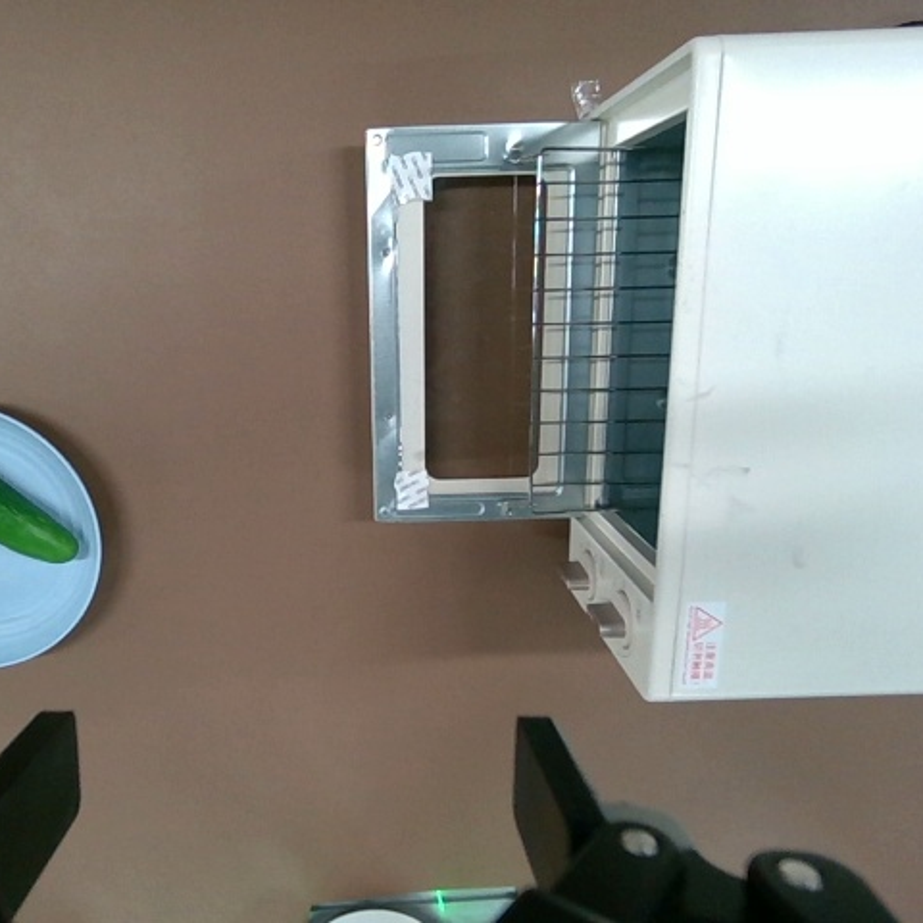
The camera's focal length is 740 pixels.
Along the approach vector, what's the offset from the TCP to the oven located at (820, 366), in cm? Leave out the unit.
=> 24.2
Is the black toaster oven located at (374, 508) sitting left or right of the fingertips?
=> not in view
